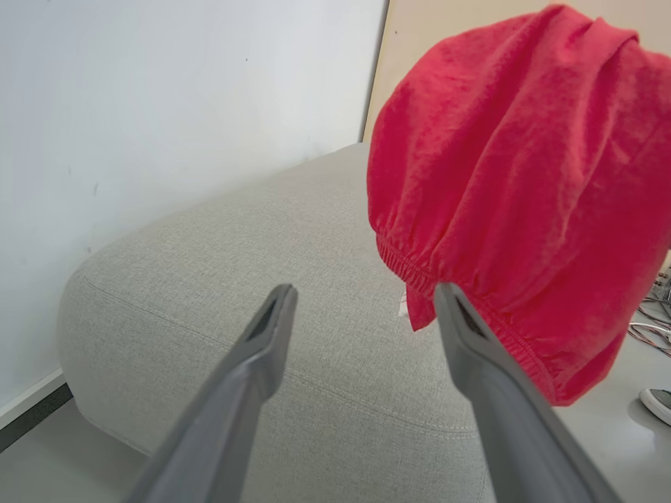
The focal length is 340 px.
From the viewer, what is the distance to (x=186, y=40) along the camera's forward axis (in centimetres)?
59.7

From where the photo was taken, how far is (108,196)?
0.564m

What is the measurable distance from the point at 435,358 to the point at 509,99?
26.7cm

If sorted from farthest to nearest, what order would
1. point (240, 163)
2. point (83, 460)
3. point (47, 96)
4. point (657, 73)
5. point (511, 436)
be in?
point (240, 163) > point (83, 460) > point (47, 96) > point (657, 73) > point (511, 436)

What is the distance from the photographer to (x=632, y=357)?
0.926 metres

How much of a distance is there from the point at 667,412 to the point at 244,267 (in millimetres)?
988

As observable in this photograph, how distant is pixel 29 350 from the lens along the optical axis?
515 mm

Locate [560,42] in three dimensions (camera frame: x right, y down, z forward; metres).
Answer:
(0.099, -0.092, 0.144)

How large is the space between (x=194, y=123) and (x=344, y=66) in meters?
0.726

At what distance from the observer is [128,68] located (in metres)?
0.526

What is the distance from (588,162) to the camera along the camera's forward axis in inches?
5.40

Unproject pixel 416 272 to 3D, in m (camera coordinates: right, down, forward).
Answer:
(0.042, 0.011, 0.176)

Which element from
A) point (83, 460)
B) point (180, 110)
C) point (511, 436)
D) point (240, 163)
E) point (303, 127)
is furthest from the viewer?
point (303, 127)

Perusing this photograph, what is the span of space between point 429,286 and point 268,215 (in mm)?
387

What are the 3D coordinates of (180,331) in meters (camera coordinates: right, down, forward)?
(-0.161, 0.084, 0.362)

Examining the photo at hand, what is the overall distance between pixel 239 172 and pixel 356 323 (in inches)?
24.05

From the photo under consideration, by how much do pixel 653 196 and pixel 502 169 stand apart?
2.50 inches

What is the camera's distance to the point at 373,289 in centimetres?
41.4

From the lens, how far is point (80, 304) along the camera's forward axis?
0.396 metres

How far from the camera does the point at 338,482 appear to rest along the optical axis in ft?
1.035

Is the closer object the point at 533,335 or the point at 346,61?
the point at 533,335

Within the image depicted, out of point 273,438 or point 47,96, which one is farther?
point 47,96

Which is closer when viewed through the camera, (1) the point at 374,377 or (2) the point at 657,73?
(2) the point at 657,73
